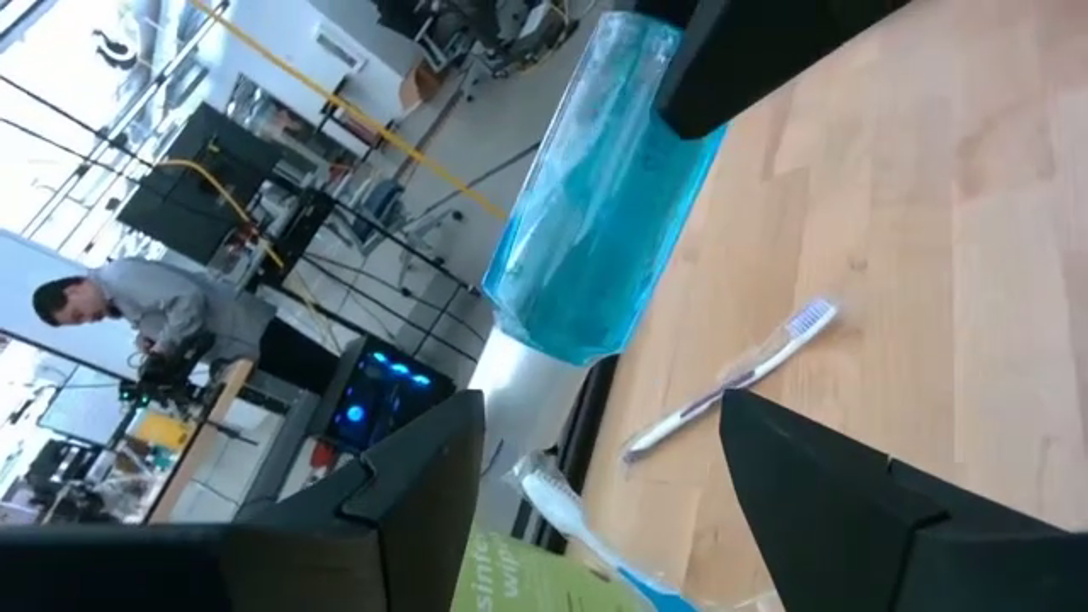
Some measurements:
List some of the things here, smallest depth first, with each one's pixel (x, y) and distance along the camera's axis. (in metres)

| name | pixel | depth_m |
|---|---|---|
| wrapped toothbrush | [606, 555] | 0.233 |
| wrapped toothbrush | [798, 330] | 0.356 |
| yellow box | [165, 430] | 2.191 |
| black monitor | [175, 206] | 2.226 |

